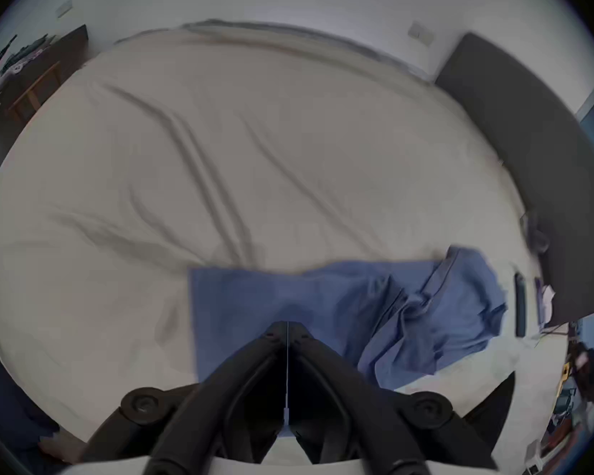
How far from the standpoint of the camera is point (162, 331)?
0.155m

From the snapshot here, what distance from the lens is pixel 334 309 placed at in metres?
0.195

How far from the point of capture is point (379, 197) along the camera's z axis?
269mm

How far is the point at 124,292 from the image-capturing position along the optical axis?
0.157 m

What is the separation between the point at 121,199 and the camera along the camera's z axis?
0.193 m

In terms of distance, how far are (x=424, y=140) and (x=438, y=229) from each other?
0.779 ft

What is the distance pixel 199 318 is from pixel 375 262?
0.643 feet

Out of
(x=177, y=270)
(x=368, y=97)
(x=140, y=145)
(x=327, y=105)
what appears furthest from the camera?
(x=368, y=97)

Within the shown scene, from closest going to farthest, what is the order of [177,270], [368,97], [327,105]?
1. [177,270]
2. [327,105]
3. [368,97]

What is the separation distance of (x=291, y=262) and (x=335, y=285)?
0.166 feet

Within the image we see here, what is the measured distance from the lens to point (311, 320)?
0.614ft

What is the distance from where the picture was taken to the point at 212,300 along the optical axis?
0.583 ft

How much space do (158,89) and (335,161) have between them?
411 mm

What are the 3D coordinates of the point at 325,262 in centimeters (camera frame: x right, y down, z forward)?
(3.1, 2.7, 21.7)

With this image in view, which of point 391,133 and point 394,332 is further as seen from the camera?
point 391,133

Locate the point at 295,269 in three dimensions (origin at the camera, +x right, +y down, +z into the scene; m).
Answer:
(-0.002, 0.033, 0.207)

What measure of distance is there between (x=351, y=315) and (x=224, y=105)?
1.214 feet

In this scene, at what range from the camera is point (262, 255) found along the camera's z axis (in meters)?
0.206

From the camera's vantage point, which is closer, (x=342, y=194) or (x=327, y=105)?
(x=342, y=194)

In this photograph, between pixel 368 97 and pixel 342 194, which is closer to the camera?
pixel 342 194

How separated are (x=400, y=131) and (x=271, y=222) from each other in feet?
1.144

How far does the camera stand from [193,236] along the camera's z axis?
19.7 cm

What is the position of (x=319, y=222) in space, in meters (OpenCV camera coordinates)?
(0.025, -0.017, 0.233)
